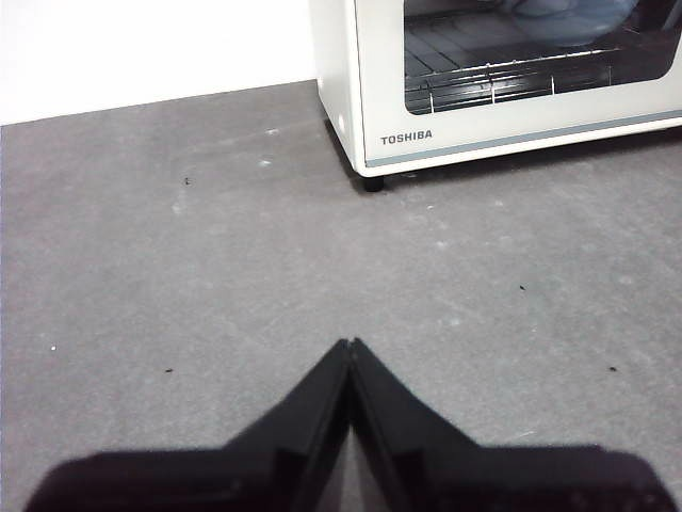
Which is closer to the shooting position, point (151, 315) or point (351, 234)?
point (151, 315)

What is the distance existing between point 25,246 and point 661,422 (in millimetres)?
440

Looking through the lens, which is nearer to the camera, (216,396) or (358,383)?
(358,383)

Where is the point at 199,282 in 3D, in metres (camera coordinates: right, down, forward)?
(-0.103, 0.018, 0.334)

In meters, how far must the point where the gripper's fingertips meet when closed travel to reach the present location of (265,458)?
0.07

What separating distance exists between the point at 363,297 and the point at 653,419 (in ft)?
0.54

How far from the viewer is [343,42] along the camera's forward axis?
344 millimetres

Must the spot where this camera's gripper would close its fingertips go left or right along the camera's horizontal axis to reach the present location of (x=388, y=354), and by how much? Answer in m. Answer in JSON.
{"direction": "right", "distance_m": 0.021}

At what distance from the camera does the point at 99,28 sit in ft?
1.92

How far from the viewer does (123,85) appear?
629 millimetres

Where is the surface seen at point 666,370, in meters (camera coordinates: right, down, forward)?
(0.161, 0.058, 0.247)

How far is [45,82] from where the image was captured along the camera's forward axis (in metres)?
0.61

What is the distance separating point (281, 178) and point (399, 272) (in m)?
0.18

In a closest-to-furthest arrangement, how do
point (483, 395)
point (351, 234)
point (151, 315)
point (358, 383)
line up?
1. point (358, 383)
2. point (483, 395)
3. point (151, 315)
4. point (351, 234)

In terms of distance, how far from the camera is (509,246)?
1.116 ft

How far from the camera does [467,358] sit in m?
0.26

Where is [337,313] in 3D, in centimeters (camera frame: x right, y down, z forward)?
(-0.7, 3.5, 29.9)

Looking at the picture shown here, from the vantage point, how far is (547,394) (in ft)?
0.79

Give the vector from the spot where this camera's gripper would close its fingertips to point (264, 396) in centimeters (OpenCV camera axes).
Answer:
(-4.5, 4.3, 12.9)

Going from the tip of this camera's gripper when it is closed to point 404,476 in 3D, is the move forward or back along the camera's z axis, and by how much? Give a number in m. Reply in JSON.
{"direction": "back", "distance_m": 0.060}

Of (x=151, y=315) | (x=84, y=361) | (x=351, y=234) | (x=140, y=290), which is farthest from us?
(x=351, y=234)

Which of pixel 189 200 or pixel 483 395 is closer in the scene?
pixel 483 395

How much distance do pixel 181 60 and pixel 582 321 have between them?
1.876 feet

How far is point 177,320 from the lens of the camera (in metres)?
0.30

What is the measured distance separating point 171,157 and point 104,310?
9.28 inches

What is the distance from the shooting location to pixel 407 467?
6.2cm

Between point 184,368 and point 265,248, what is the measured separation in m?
0.12
